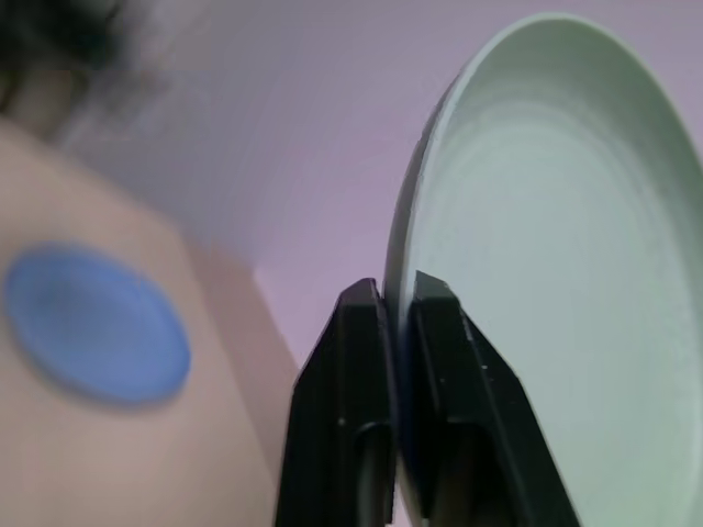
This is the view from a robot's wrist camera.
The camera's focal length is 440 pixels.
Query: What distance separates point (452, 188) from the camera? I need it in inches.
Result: About 4.8 inches
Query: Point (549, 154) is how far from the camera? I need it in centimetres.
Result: About 14.8 centimetres
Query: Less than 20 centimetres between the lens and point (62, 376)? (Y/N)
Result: N
